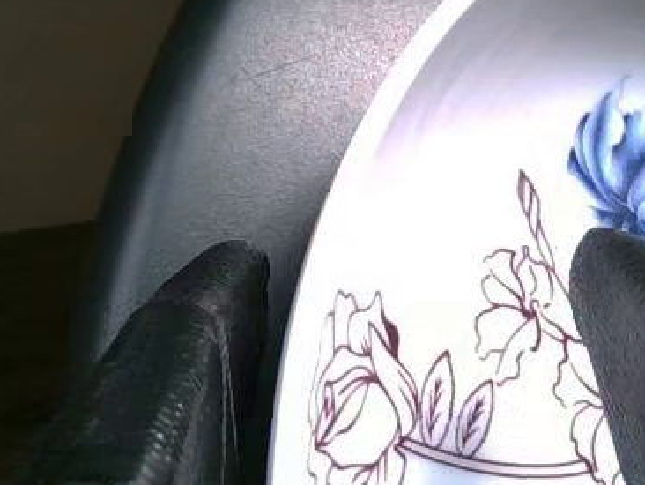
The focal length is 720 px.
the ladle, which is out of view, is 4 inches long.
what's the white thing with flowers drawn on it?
a plate

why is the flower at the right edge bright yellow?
it isn't yellow, that flower is blue.

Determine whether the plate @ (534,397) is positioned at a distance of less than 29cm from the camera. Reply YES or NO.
YES.

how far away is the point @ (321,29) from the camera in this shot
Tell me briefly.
Approximately 14.0cm.

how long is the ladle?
the ladle is 4 inches long.

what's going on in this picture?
a close-up of two black gripper fingers around the edge of a white plate with floral designs, with a dark grey rounded surface beneath it.

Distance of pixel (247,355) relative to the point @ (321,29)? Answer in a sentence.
I'd say 7.4cm.

